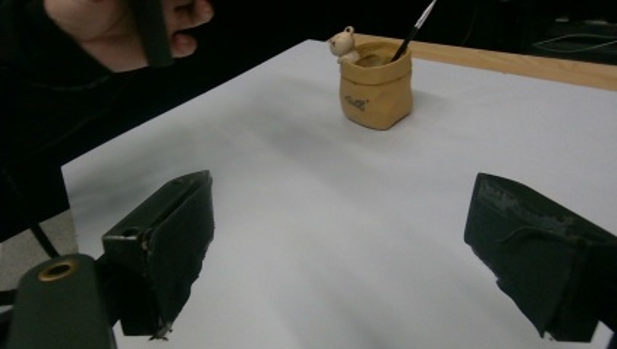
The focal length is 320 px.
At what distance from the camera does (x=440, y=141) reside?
32.3 centimetres

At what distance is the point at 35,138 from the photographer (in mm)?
316

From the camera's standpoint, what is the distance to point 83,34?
10.13 inches

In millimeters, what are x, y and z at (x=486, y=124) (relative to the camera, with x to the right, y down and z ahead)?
(185, -52, 326)

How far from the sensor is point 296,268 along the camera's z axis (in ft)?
0.82

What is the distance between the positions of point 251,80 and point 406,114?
0.31 meters

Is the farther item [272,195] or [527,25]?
[527,25]

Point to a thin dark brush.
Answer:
(415, 28)

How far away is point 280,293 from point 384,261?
82 mm

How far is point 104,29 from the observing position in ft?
0.86

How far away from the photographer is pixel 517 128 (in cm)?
31.0

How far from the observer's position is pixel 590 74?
37.9 cm

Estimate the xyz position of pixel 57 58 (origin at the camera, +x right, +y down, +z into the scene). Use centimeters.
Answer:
(-21.3, -9.8, 26.7)

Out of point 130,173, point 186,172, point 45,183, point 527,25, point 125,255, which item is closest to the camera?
point 125,255

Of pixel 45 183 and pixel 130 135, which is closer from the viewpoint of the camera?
pixel 130 135

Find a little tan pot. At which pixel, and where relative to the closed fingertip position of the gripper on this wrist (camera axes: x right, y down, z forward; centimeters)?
(376, 86), offset (6.2, -9.7, 21.4)

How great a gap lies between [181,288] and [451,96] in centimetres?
38.6

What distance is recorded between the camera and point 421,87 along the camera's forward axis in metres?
0.41

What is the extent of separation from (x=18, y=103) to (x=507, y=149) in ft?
1.47
